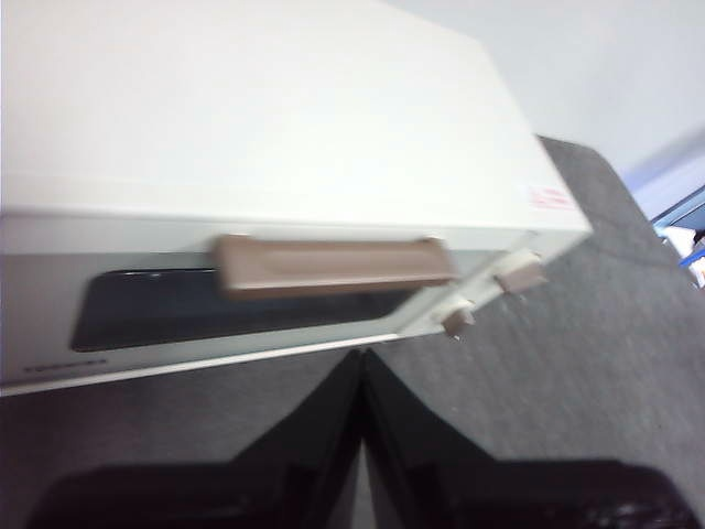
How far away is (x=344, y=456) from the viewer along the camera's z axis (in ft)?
0.310

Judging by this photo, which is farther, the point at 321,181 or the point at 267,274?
the point at 321,181

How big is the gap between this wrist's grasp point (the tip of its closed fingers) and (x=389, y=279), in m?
0.125

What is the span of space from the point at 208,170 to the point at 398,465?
163mm

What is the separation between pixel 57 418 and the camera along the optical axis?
0.314 metres

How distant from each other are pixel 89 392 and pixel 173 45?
0.229 meters

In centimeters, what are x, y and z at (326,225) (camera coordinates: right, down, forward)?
(-1.6, -1.8, 22.9)

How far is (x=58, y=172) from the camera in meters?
0.173

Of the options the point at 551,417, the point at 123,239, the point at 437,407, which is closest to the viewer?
the point at 123,239

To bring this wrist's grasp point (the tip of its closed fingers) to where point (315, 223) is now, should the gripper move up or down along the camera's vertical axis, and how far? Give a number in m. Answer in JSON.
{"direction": "up", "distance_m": 0.049}

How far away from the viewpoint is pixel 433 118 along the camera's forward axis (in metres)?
0.329

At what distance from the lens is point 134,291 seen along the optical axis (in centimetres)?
23.2

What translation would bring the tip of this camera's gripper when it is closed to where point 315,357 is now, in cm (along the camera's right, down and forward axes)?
(-4.1, 5.1, 31.3)

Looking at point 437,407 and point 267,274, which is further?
point 437,407

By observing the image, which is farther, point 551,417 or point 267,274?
point 551,417

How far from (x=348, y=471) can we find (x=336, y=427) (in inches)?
0.76

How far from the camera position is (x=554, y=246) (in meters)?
0.367

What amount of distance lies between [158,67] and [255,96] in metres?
0.045

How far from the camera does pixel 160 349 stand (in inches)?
12.13

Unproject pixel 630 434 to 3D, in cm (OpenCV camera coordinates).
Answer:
(32.2, 20.3, 60.0)

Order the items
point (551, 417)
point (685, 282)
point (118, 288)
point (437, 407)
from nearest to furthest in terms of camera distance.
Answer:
point (118, 288) < point (437, 407) < point (551, 417) < point (685, 282)

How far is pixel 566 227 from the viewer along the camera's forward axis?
344 mm

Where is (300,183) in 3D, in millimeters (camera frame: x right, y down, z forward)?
(-28, -38, 231)

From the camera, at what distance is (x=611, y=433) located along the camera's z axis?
583mm

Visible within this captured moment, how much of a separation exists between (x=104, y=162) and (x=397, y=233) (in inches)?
5.40

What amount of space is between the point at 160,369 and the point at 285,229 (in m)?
0.171

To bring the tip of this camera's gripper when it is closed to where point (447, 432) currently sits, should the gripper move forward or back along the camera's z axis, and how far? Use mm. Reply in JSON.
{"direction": "back", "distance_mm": 36}
